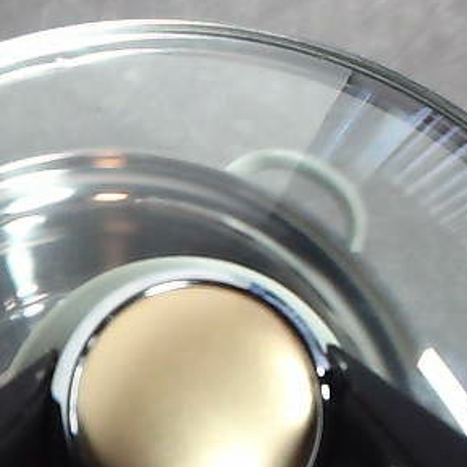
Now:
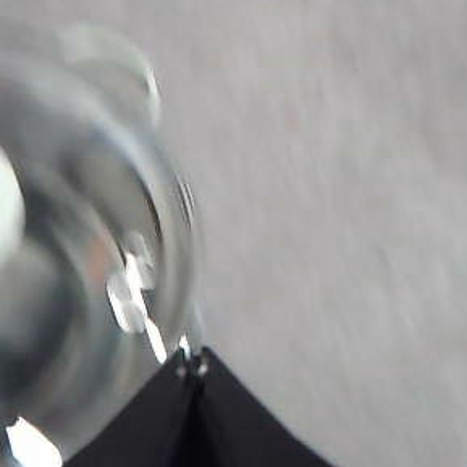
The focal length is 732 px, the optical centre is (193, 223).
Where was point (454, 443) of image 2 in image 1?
out of view
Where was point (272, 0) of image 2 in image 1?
[464, 63]
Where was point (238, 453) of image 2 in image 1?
on the gripper
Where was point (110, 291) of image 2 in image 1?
hidden
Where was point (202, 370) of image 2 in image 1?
on the gripper
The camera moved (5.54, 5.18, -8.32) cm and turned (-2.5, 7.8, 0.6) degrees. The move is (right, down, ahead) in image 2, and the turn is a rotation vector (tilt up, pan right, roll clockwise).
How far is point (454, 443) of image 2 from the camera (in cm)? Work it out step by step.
Match in image 1: out of view, so can't triangulate
Depth ≈ 48.3 cm
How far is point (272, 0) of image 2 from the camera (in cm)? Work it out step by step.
Match in image 1: (464, 63)
Lens distortion: small
With the camera's turn undone = (464, 63) rotated by (2.5, -7.8, -0.6) degrees = (356, 34)
Parallax in x = 356 - 272 = 84 px
Pixels from centre = 356 - 193 = 163 px
Depth = (focal length · move right - pixels from centre · move ahead) / parallax = (732 · 5.54 - 163 · (-8.32)) / 84 = (4055.28 - (-1356.16)) / 84 = 5411.44 / 84 = 64.4 cm
